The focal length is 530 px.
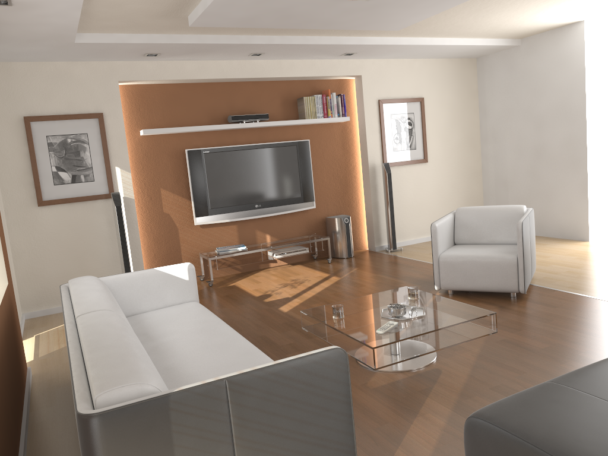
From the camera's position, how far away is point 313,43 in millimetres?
5564

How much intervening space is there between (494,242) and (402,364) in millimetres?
2145

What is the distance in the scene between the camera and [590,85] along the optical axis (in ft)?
20.3

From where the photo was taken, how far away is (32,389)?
348cm

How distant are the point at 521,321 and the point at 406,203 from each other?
353cm

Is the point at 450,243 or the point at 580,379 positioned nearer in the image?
the point at 580,379

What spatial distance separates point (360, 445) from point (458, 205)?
18.8 ft

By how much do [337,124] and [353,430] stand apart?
5.44 m

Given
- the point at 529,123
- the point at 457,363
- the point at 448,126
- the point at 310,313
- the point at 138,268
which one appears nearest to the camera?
the point at 457,363

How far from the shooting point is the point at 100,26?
444 centimetres

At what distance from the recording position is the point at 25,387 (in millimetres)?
3362

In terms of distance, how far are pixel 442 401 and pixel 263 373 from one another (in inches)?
55.1

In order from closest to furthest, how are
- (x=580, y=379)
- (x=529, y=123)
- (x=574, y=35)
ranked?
(x=580, y=379) → (x=574, y=35) → (x=529, y=123)

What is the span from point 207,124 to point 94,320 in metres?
4.16

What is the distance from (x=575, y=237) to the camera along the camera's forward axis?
259 inches

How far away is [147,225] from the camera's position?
19.7ft

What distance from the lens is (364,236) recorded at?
728 cm

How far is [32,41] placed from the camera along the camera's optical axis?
14.4 ft

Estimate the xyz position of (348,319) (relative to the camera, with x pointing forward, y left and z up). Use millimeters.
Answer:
(3334, -284, -581)

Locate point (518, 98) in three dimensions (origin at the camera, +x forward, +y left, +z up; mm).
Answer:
(7025, -2864, 1731)

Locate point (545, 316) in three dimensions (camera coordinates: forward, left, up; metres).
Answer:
(3.93, -1.80, -0.66)

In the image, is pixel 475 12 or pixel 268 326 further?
pixel 475 12
